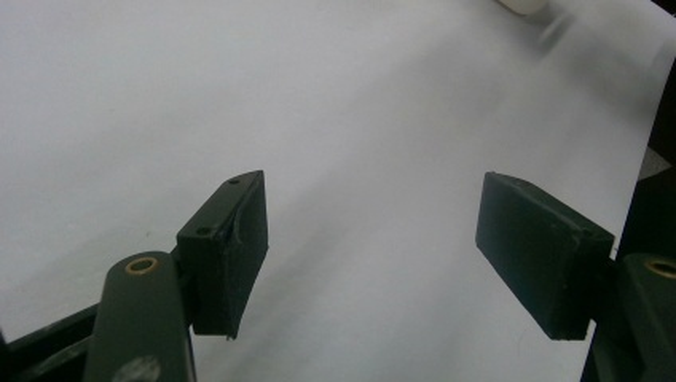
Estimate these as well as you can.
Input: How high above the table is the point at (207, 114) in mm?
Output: 0 millimeters
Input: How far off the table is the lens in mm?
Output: 149 millimeters
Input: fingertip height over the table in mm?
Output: 57 millimeters
